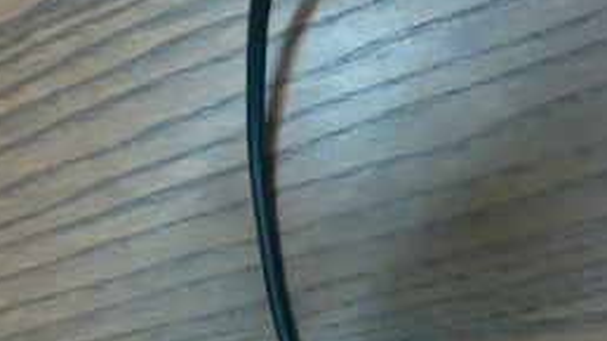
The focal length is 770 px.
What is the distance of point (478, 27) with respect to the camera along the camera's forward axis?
0.197 m

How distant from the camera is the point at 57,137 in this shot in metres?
0.217

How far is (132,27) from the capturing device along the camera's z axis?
0.691ft

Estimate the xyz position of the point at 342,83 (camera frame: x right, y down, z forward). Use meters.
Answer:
(0.009, -0.023, 0.203)

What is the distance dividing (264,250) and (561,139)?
0.079 m

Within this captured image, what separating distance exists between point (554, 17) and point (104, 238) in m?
0.133

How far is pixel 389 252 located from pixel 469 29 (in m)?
0.060

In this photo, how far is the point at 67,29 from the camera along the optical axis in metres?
0.214

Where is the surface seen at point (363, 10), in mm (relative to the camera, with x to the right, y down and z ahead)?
(15, -41, 201)

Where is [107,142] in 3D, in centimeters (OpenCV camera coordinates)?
(-5.7, -0.8, 21.5)

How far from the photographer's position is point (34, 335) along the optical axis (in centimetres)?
22.3

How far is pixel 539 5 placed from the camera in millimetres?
194

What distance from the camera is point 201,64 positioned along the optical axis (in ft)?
0.684

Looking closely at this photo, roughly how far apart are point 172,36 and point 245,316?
0.080 metres

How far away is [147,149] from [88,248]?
0.035 meters

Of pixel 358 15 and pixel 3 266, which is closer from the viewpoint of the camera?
pixel 358 15

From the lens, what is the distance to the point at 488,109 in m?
0.198

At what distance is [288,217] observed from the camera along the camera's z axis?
20.8 centimetres

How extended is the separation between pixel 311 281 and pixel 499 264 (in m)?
0.048

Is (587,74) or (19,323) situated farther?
(19,323)

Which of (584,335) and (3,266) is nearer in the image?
(584,335)
